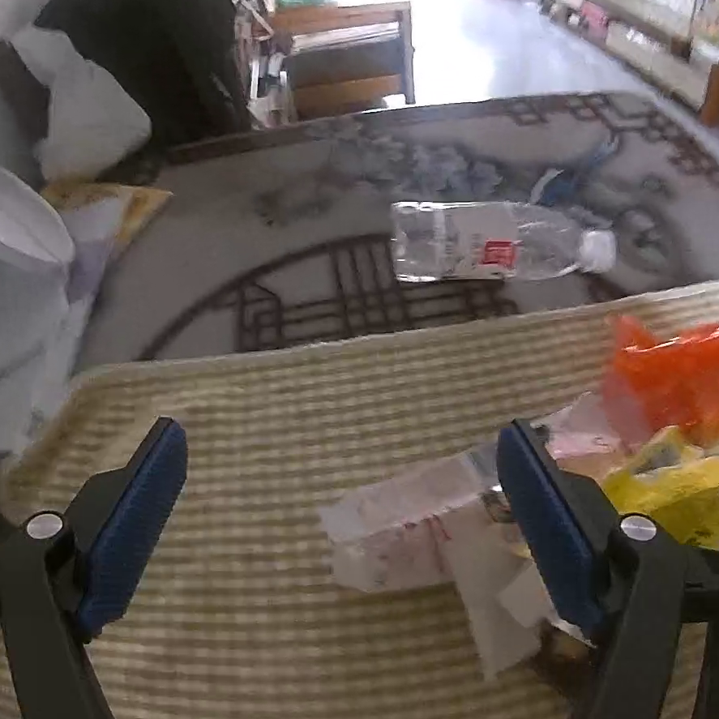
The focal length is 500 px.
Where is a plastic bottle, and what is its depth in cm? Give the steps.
Pixel: (474, 241)
Edge pixels: (503, 202), (503, 278)
Apparent size = 278 − 202 = 76 px
Real size ≈ 5.4 cm
Depth = focal length × real size ÷ apparent size = 500 × 5.4 ÷ 76 = 35.5 cm
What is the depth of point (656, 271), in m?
0.35
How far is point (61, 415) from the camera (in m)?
0.29
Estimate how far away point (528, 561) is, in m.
0.18
